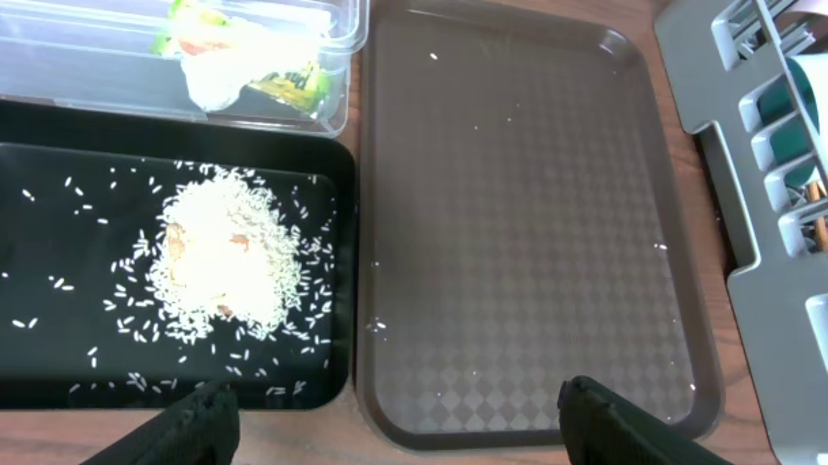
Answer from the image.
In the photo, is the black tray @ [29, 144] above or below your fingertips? above
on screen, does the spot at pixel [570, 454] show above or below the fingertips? below
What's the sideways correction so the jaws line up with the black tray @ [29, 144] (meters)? left by 0.263 meters
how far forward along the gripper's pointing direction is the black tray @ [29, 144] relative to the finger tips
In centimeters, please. 24.1 centimeters
